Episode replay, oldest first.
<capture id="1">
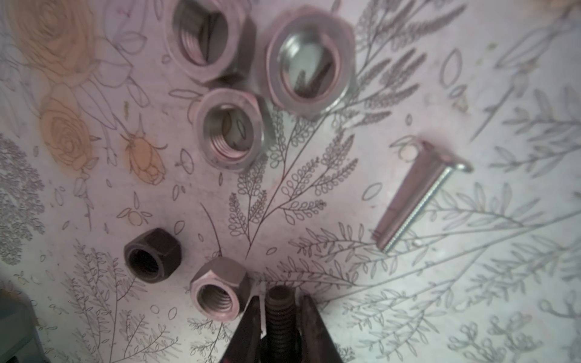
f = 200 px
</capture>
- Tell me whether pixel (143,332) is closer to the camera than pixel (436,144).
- No
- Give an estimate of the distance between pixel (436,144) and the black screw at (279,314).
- The distance is about 77 mm.
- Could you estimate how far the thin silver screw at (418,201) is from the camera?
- 69 mm or so.
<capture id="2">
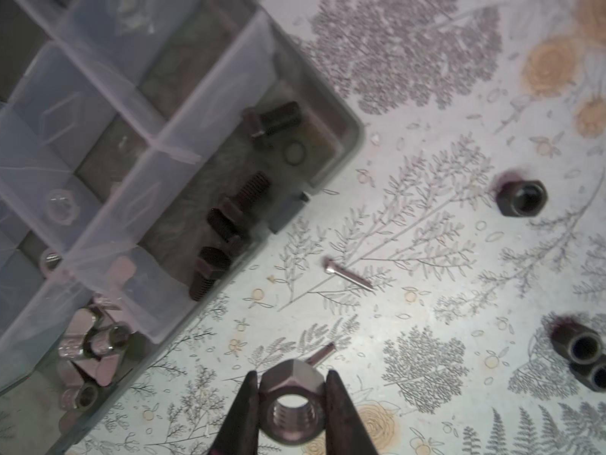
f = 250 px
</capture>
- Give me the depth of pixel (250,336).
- 183 mm or so.
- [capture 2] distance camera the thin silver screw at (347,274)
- About 170 mm from the camera.
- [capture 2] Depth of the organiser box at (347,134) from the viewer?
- Its depth is about 164 mm.
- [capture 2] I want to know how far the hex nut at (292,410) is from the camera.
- Roughly 73 mm.
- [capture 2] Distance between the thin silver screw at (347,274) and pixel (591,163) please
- Roughly 158 mm in a straight line.
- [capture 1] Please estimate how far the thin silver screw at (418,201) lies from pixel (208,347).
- Approximately 126 mm.
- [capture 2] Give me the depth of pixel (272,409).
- About 73 mm from the camera.
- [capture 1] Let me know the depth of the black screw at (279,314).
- 78 mm from the camera.
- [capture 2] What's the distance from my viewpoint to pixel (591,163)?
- 160 mm.
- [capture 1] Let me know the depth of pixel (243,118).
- About 70 mm from the camera.
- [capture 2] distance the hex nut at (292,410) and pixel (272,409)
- My estimate is 6 mm.
